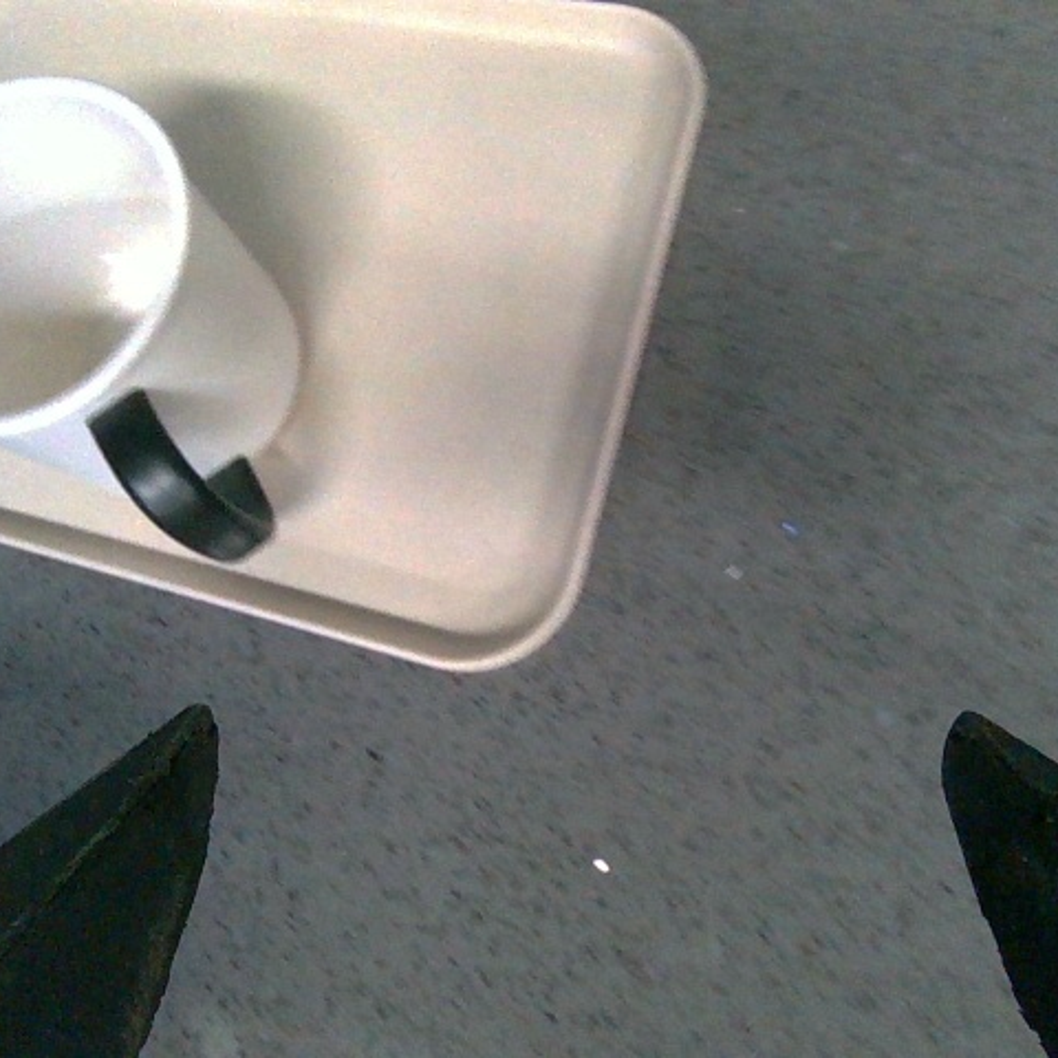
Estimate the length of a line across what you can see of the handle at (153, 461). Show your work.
Real size ≈ 4.6 cm
Edge pixels: (90, 420), (270, 539)
Apparent size = √((270 − 90)² + (539 − 420)²) = 216 px
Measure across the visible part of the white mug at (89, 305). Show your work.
Real size ≈ 7.7 cm
Edge pixels: (24, 452), (165, 136)
Apparent size = √((165 − 24)² + (452 − 136)²) = 346 px
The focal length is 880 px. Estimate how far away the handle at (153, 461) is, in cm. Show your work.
Distance from the camera = focal length × real size / apparent size = 880 × 4.6 / 216 = 18.7 cm
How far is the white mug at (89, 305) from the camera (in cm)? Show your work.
Distance from the camera = focal length × real size / apparent size = 880 × 7.7 / 346 = 19.6 cm
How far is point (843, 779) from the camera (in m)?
0.217
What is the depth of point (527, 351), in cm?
24.3
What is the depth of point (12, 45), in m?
0.282
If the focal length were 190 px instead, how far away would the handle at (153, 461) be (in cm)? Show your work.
Distance from the camera = focal length × real size / apparent size = 190 × 4.6 / 216 = 4.0 cm
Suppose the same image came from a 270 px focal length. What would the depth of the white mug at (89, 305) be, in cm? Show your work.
Distance from the camera = focal length × real size / apparent size = 270 × 7.7 / 346 = 6.0 cm
